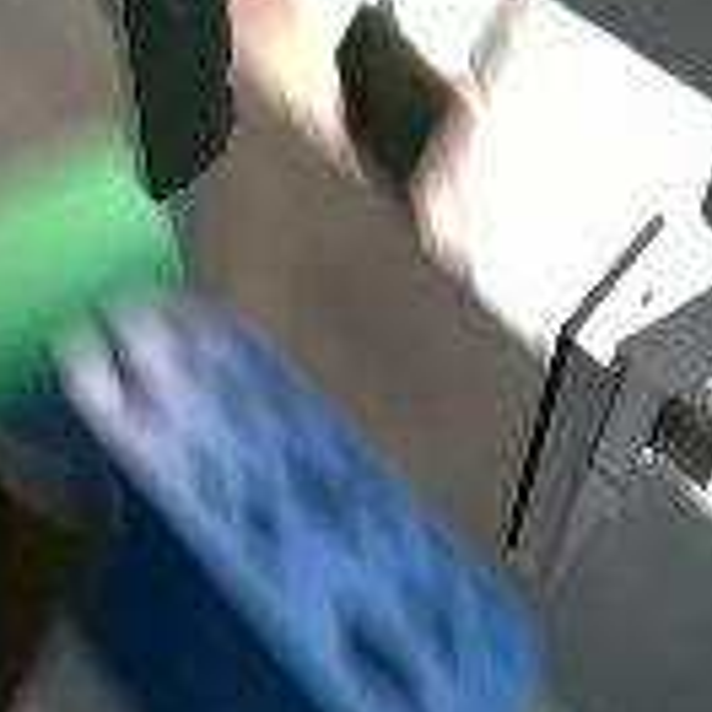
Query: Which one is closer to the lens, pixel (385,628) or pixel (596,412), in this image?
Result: pixel (596,412)
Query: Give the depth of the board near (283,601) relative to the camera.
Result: about 277 mm
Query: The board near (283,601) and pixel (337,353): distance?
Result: about 370 mm
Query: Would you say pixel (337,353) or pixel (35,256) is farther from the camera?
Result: pixel (337,353)
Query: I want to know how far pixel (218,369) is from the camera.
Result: about 421 mm
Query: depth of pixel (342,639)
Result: about 286 mm
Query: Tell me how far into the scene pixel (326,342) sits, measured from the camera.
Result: about 646 mm
